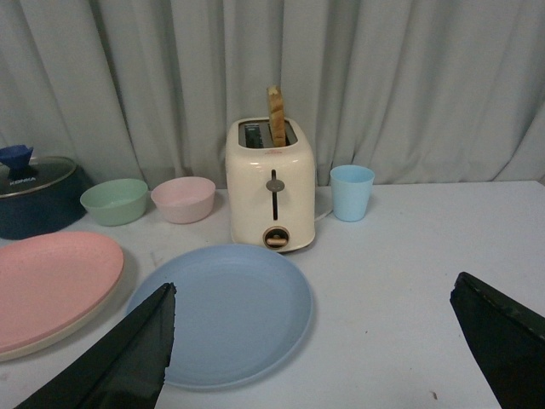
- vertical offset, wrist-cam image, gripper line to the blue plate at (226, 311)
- In tool coordinates, the vertical delta from the gripper's pointing axis to the blue plate at (226, 311) is 10.2 in down.
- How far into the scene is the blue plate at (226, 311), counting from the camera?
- In camera coordinates, the blue plate at (226, 311) has a depth of 16.9 in.
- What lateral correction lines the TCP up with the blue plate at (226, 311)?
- The left-right offset of the blue plate at (226, 311) with respect to the end effector is 2.7 in to the left.
